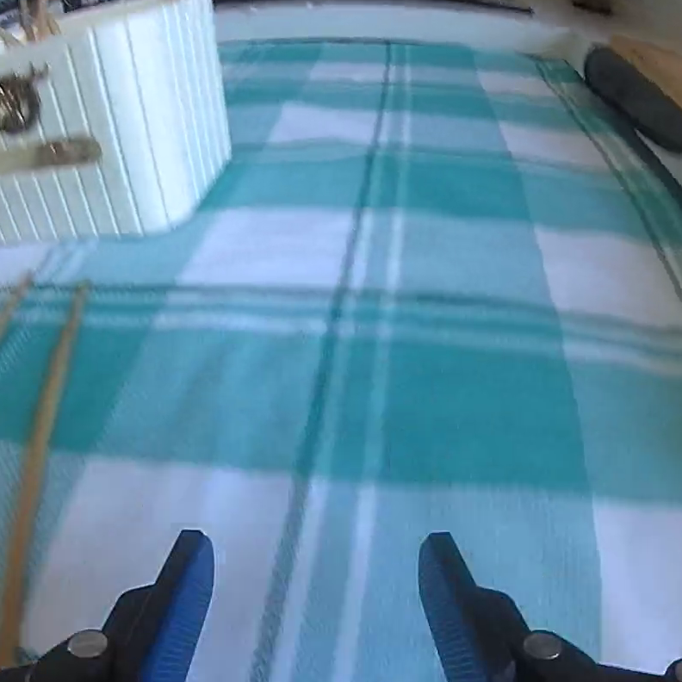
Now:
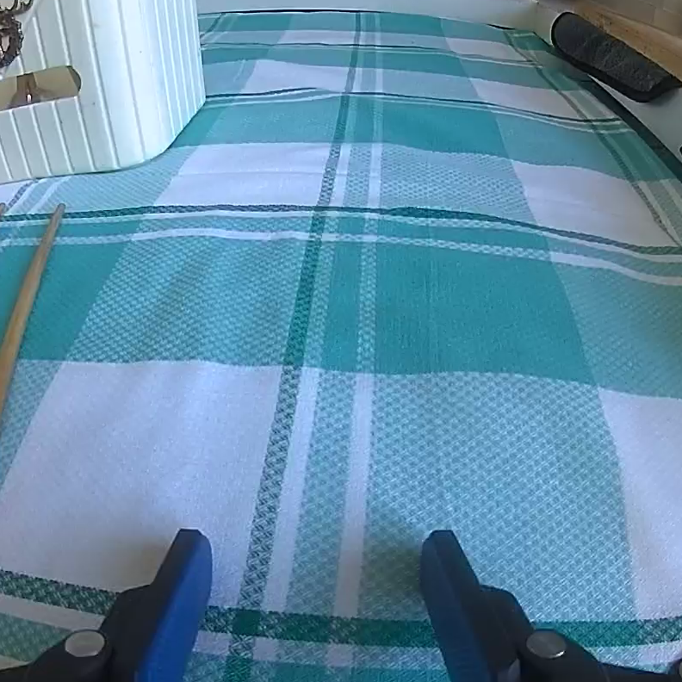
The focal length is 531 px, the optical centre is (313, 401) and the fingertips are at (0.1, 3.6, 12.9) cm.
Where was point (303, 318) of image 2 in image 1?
[316, 421]
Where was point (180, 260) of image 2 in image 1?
[200, 354]
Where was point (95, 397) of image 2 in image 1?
[121, 499]
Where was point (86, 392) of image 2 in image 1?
[113, 492]
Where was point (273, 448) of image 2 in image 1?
[280, 559]
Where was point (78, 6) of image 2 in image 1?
[95, 79]
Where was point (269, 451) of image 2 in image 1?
[277, 562]
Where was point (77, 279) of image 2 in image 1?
[103, 367]
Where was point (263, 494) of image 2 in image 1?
[269, 604]
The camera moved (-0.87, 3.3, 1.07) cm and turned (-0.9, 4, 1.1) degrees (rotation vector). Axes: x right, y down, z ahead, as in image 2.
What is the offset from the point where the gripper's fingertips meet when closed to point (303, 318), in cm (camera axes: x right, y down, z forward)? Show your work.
Match in image 1: (316, 421)
Lens distortion: small
With the camera's turn undone = (316, 421) rotated by (0.9, -4, -1.1) degrees = (279, 413)
Shift in y = 413 - 318 = 95 px
Pixels from centre = 413 - 401 = 12 px
Depth = (focal length * move down - pixels from centre * move ahead) / shift = (531 * 3.3 - 12 * 1.07) / 95 = (1752.3 - 12.84) / 95 = 1739.46 / 95 = 18.3 cm
Right of the camera = (x - centre x) * depth / focal length = (303 - 313) * 18.3 / 531 = -0.3 cm
Down from the camera = (y - centre y) * depth / focal length = (318 - 401) * 18.3 / 531 = -2.9 cm
From the fingertips = (right, down, depth) - fingertips = (-0.3, -2.9, 18.3) - (0.1, 3.6, 12.9) = (-0.4, -6.5, 5.4) cm
Is that point where the fingertips would close? no
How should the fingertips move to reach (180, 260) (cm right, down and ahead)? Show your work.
Match in image 1: (200, 354)
Lens distortion: small
With the camera's turn undone = (200, 354) rotated by (0.9, -4, -1.1) degrees = (159, 347)
Shift in y = 347 - 260 = 87 px
Pixels from centre = 347 - 401 = -54 px
Depth = (focal length * move down - pixels from centre * move ahead) / shift = (531 * 3.3 - (-54) * 1.07) / 87 = (1752.3 - (-57.78)) / 87 = 1810.08 / 87 = 20.8 cm
Right of the camera ~ -5.5 cm
Down from the camera ~ -5.8 cm
From the fingertips = (right, down, depth) - fingertips = (-5.5, -5.8, 20.8) - (0.1, 3.6, 12.9) = (-5.6, -9.4, 7.9) cm
Is that point where the fingertips would close? no
